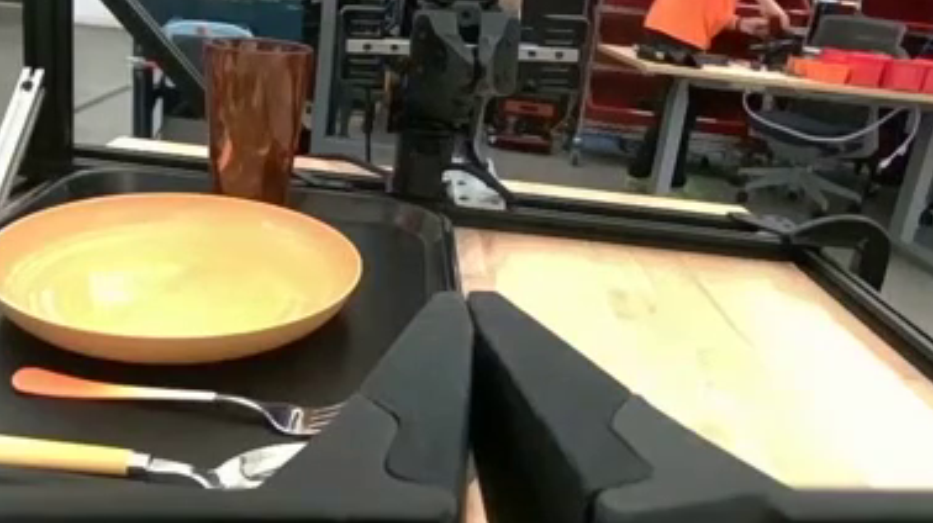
Would you mind estimating how wide the amber cup is? Give it in m. Roughly is fine.
The amber cup: about 0.07 m.
How long is the amber cup in reality? Give it in m. Roughly is fine.
Estimated 0.13 m.
How far is the fork seen at x=294, y=420 located from the plate seen at x=151, y=280? Give it in m. Roughly is fine.
Somewhere around 0.19 m.
Say the depth of the plate. Give it in m. Roughly is fine.
It's about 0.57 m away.
